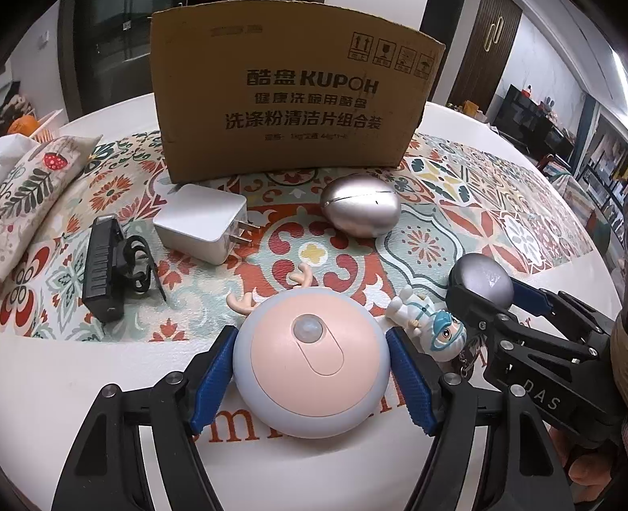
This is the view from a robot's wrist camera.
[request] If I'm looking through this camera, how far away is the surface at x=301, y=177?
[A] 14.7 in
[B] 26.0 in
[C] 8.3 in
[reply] C
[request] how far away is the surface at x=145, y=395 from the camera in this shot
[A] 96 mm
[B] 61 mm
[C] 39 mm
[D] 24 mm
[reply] B
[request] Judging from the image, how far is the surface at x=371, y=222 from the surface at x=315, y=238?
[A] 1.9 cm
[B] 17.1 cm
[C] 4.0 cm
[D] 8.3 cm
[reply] C
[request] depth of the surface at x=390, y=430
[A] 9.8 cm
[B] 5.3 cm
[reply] A
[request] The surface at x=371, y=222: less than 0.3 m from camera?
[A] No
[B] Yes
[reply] B
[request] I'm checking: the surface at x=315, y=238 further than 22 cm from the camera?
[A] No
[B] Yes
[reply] A
